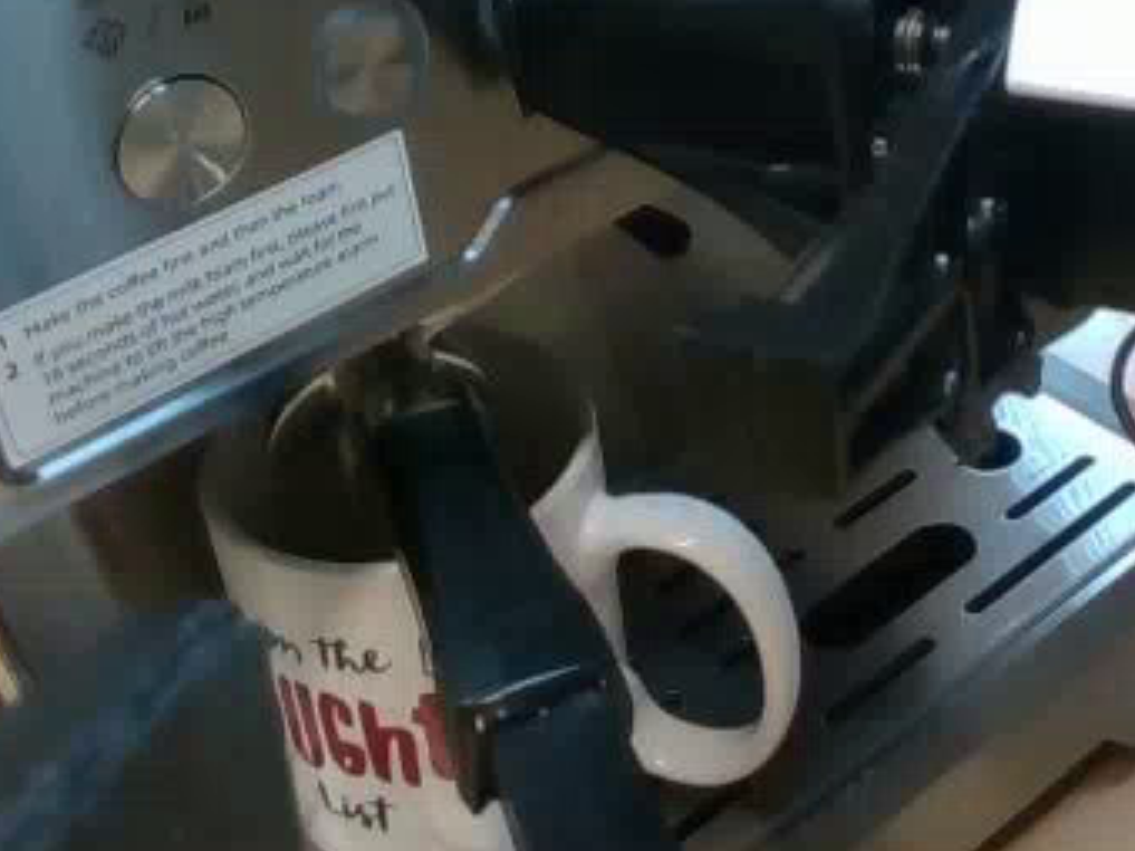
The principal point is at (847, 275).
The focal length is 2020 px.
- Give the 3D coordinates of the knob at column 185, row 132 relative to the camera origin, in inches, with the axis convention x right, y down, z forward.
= -3.6, -0.8, 11.0
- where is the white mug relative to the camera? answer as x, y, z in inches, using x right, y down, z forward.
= -4.3, 1.9, 15.7
